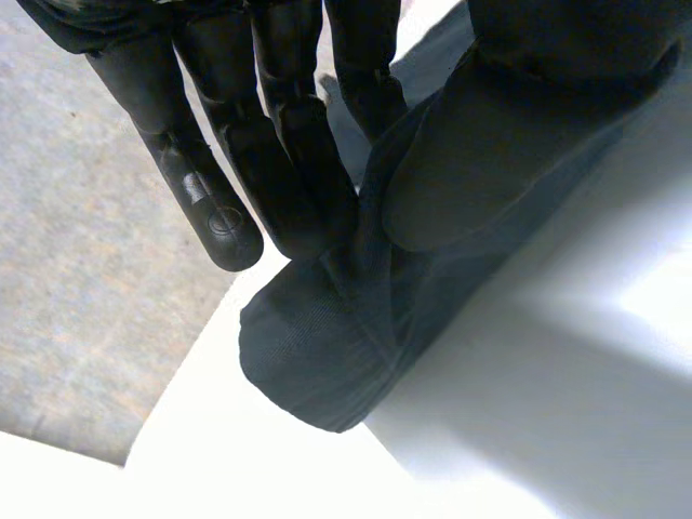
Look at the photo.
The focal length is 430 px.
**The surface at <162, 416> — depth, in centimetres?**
About 62.6 centimetres

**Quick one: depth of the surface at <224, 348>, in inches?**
About 22.4 inches

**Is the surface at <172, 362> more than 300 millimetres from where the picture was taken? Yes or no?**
Yes

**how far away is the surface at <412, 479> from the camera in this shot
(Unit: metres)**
About 0.225 metres

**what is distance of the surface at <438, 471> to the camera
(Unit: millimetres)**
About 214 millimetres

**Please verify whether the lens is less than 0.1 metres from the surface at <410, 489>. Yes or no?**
No

